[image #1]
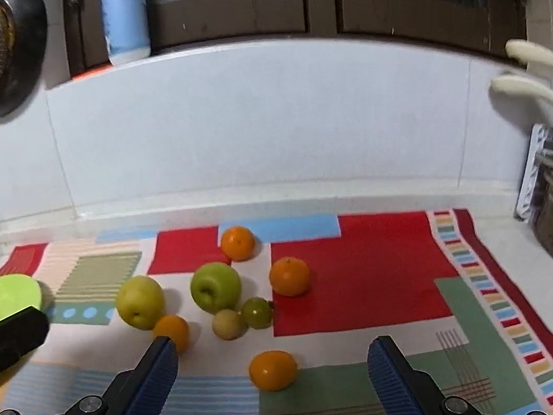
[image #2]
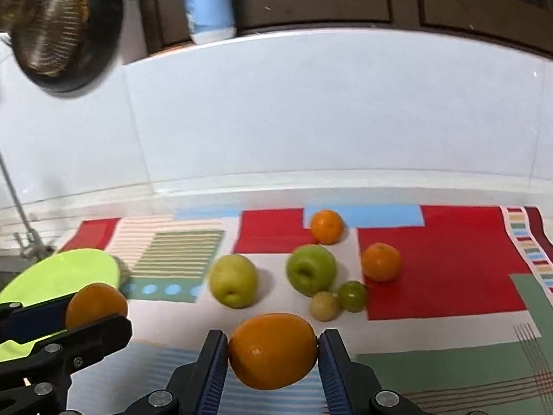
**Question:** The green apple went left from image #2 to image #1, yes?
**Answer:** Yes

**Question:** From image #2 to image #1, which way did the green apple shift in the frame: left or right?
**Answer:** Left

